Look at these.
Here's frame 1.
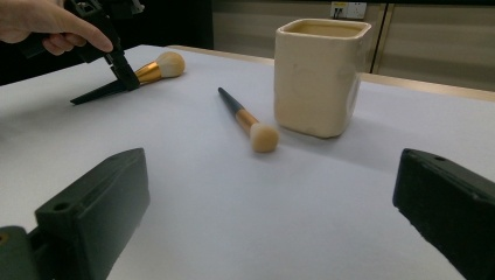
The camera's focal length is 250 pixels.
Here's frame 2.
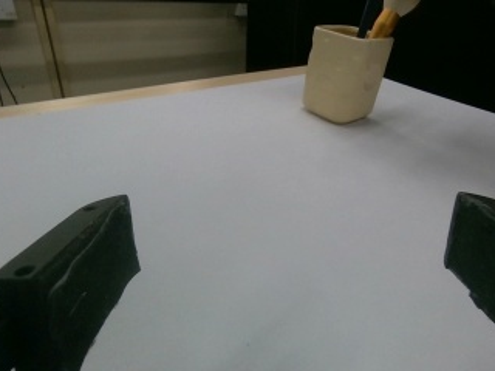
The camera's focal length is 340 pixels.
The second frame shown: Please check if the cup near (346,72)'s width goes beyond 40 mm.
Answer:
yep
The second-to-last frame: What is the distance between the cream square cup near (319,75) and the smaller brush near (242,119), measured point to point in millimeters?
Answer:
Straight line: 102 mm.
